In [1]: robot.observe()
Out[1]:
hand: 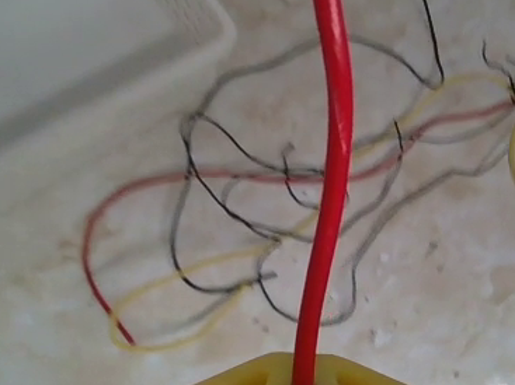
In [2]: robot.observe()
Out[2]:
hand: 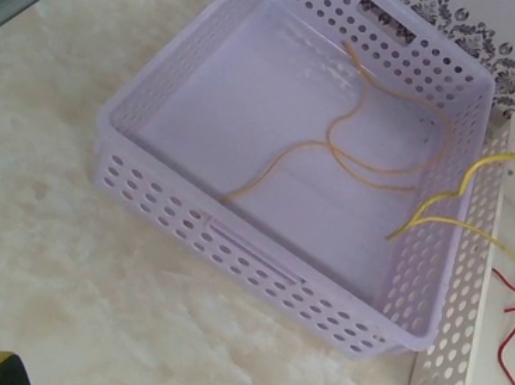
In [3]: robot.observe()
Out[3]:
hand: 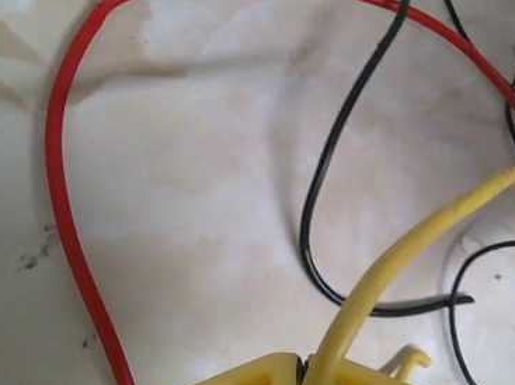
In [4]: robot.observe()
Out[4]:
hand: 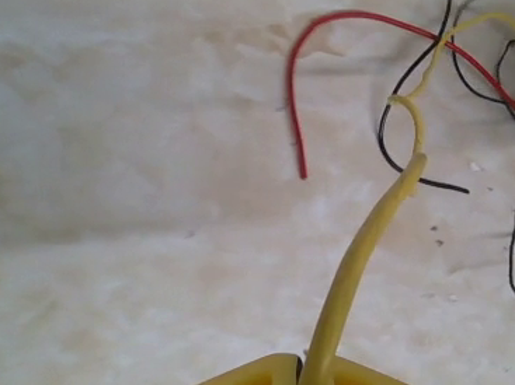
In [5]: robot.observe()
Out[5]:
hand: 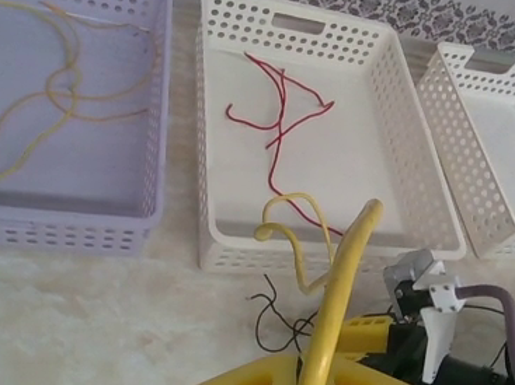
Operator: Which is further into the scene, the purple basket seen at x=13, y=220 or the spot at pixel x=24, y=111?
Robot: the spot at pixel x=24, y=111
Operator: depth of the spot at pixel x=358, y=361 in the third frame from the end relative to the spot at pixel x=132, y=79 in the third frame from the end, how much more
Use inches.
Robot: 0.8 inches
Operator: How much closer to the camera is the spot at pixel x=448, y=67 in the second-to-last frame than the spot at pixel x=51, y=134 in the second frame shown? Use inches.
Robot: 2.8 inches
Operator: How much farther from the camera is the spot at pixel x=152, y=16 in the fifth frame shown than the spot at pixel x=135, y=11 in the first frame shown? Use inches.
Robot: 8.7 inches
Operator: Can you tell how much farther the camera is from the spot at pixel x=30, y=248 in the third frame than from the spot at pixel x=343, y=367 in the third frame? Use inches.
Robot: 1.0 inches
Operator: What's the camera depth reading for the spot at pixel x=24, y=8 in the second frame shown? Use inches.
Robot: 17.8 inches
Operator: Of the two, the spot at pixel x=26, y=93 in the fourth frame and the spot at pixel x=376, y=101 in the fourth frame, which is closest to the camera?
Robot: the spot at pixel x=26, y=93 in the fourth frame
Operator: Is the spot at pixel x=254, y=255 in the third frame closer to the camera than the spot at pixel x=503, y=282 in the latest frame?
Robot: yes
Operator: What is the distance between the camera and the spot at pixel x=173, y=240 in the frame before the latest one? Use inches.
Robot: 10.2 inches
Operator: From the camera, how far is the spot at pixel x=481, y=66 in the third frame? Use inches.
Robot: 7.3 inches
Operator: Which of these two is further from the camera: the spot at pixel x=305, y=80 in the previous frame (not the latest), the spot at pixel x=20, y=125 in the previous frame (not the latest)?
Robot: the spot at pixel x=305, y=80 in the previous frame (not the latest)
